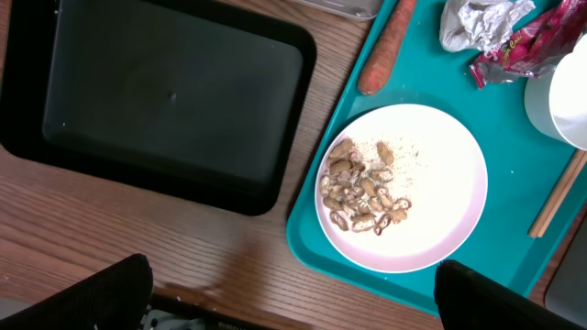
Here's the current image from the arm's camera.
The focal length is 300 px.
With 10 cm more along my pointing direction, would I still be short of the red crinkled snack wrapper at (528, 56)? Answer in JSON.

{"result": true}

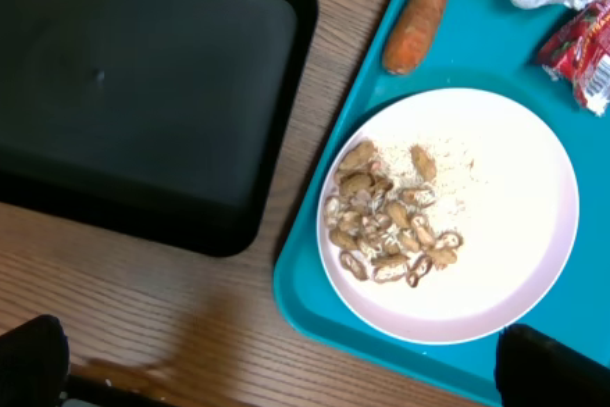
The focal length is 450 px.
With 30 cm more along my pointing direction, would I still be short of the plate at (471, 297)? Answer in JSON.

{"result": false}

